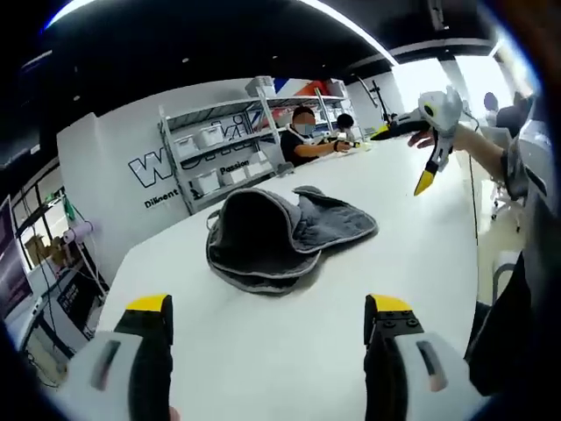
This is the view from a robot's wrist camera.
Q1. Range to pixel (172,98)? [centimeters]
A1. 222.5 cm.

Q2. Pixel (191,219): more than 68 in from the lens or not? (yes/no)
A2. No.

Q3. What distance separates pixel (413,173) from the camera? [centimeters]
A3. 47.3 cm.

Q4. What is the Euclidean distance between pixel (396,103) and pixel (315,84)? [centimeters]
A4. 272.7 cm.

